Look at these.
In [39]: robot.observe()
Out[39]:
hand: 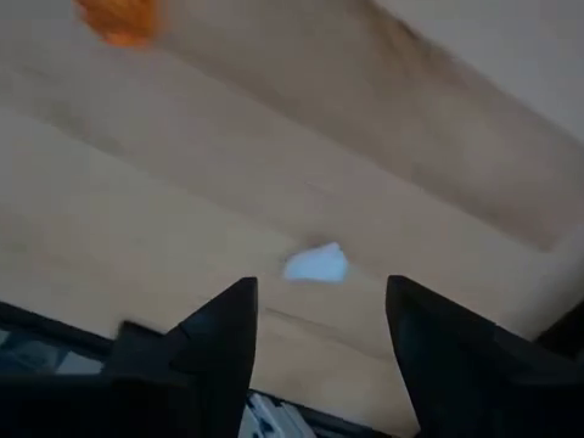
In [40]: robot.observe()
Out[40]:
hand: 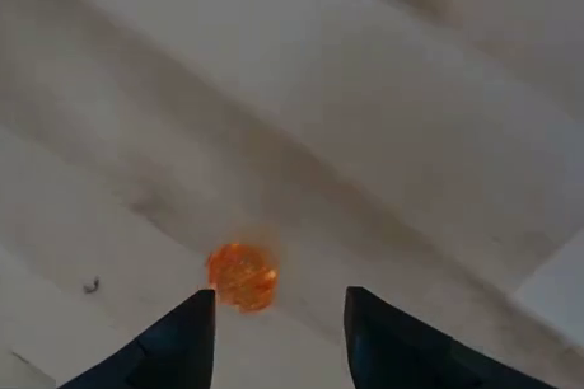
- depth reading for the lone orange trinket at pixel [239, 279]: 14 cm
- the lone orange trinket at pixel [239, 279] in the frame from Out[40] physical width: 2 cm
